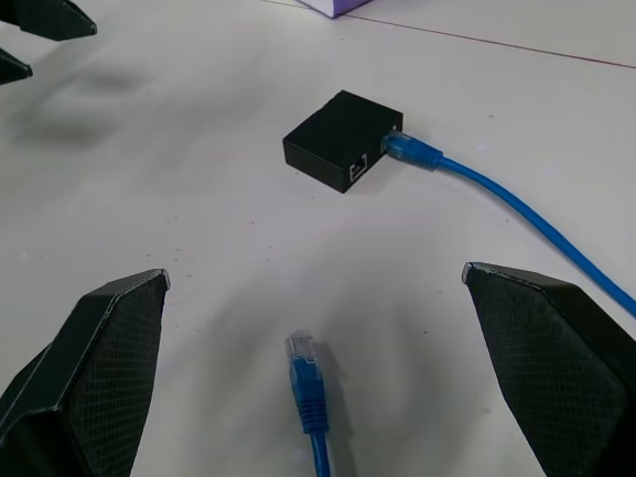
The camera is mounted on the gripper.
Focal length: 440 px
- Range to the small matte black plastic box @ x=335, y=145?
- 229 mm
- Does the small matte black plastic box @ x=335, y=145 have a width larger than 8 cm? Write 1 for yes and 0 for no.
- 0
